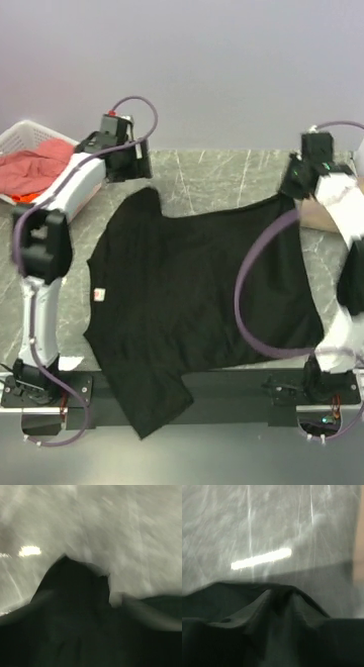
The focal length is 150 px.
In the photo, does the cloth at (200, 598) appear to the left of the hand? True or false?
True.

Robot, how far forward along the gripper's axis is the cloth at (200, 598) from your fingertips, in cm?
Approximately 9.7 cm.

